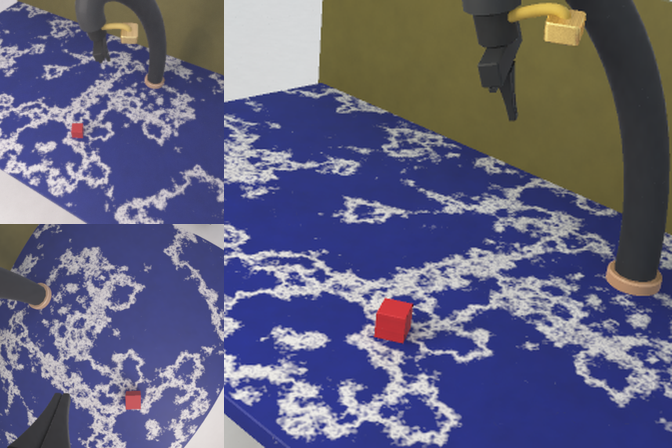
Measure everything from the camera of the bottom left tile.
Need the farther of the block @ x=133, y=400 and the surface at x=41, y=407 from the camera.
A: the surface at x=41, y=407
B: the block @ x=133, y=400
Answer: A
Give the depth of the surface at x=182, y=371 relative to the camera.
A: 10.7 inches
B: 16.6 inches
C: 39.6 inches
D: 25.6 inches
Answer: B
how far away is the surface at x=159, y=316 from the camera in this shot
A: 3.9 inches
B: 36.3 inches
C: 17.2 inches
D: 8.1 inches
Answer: C
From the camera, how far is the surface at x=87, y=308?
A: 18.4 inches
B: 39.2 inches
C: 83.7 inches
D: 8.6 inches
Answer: A
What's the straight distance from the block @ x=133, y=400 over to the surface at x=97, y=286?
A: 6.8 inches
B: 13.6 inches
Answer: B
